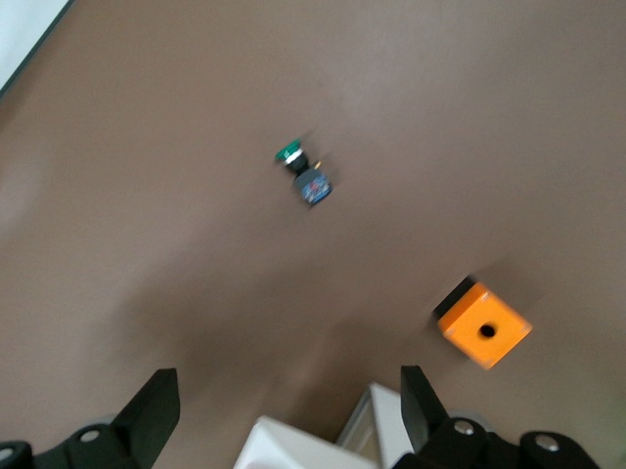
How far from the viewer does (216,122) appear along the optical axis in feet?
1.595

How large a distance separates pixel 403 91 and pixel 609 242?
0.335 m

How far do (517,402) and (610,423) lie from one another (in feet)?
0.451

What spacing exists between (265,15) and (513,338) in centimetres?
49.5

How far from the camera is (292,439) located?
410mm

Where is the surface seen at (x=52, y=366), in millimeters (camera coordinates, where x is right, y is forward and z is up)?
(-415, 592, -207)

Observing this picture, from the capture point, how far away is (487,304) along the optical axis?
0.454 m

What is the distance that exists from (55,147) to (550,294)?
701 millimetres

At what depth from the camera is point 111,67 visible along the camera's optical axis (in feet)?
1.570

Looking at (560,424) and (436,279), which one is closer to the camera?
(436,279)

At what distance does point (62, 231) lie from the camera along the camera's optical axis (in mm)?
535

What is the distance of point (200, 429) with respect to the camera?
0.600 m

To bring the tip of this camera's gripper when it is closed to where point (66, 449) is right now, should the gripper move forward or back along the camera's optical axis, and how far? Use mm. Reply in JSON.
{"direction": "back", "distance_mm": 64}

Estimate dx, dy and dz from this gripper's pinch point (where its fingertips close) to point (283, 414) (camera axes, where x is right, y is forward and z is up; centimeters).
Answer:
(-3.9, 42.0, -21.8)

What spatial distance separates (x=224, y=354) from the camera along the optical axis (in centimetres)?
56.5

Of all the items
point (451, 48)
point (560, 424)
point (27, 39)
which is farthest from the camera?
point (560, 424)

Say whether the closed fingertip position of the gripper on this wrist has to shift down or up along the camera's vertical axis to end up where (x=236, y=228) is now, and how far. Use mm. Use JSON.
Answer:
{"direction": "up", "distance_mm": 71}

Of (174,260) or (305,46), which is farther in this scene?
(174,260)

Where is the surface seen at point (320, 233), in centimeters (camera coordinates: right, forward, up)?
(0.7, 51.2, 0.4)

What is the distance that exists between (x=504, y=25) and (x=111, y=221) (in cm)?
56.0

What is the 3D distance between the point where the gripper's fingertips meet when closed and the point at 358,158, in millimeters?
365

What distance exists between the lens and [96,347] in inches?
22.72

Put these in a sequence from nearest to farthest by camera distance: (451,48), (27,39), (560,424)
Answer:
(451,48), (27,39), (560,424)

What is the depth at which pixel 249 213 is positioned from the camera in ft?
1.680

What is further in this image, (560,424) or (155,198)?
(560,424)

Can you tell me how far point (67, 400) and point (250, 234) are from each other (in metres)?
0.421

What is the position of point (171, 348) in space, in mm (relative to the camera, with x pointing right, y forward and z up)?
(-216, 568, -169)
